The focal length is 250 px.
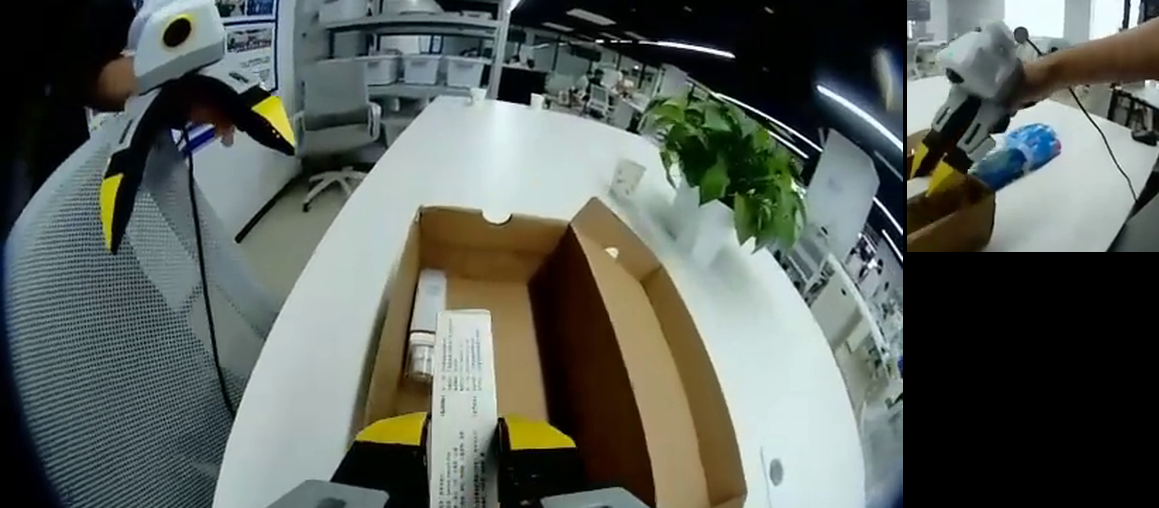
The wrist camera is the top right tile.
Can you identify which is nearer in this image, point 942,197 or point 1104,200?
point 942,197

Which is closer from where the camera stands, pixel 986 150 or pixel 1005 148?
pixel 986 150

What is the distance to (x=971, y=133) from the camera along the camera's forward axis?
258mm

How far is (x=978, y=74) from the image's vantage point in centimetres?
22.9

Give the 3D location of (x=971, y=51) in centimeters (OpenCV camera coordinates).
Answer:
(-5.4, -7.1, 22.1)

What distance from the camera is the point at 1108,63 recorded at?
0.292 metres

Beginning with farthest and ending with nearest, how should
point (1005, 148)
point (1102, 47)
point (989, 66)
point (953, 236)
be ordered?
point (1005, 148) > point (1102, 47) > point (953, 236) > point (989, 66)

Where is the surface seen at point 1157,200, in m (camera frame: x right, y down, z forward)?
(0.224, 0.114, 0.378)

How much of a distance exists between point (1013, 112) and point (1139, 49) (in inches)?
7.01

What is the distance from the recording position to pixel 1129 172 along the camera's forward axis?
590 mm

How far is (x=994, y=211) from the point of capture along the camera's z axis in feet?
1.021

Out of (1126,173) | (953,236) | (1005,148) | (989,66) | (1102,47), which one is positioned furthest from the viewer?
(1126,173)

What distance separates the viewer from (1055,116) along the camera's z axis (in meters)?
0.879

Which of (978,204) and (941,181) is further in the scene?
(978,204)

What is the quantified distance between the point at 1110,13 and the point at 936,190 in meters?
5.381

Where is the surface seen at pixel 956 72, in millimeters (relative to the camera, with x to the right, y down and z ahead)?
(-74, -55, 237)

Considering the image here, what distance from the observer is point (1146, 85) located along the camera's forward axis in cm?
120.5

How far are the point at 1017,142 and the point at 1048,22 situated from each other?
5320mm

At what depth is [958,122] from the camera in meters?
0.289

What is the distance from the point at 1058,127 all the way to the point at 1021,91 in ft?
1.691

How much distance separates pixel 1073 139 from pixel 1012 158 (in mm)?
288

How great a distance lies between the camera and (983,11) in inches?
233.82

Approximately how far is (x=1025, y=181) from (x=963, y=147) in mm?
257
